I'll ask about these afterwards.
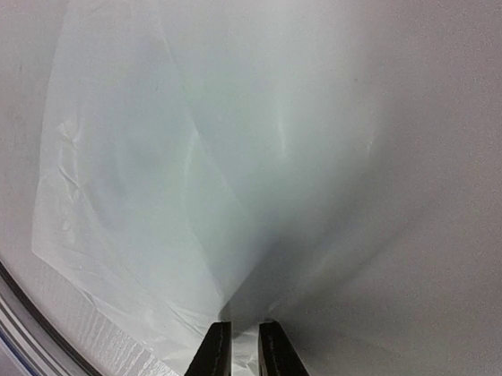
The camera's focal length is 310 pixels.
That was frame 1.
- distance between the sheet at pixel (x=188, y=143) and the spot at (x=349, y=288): 6.2 centimetres
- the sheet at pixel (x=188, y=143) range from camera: 8.7 centimetres
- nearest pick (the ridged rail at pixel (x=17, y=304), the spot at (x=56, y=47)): the spot at (x=56, y=47)
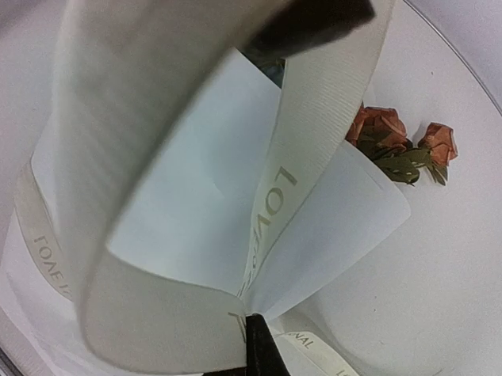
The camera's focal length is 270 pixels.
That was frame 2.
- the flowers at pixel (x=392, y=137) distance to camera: 22.0 centimetres
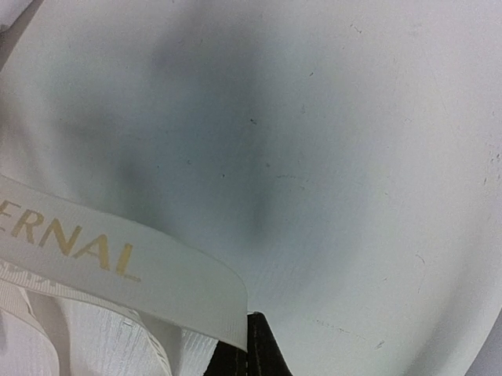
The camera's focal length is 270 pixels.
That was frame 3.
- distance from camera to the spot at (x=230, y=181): 10.9 centimetres
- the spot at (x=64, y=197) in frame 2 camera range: 16.7 centimetres
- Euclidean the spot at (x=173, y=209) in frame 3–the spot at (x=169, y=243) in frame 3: 1.4 centimetres
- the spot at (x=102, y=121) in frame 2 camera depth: 18.1 centimetres
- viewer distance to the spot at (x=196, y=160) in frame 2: 17.3 centimetres
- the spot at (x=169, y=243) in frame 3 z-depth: 10.3 centimetres
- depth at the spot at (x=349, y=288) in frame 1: 8.2 centimetres
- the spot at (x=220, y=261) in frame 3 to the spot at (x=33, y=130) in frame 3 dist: 9.9 centimetres
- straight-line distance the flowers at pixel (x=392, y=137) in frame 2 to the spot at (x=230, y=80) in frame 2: 15.0 centimetres
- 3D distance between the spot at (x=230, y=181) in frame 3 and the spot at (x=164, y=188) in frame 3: 2.7 centimetres
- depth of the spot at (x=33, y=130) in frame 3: 8.7 centimetres
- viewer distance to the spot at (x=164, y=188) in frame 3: 10.3 centimetres
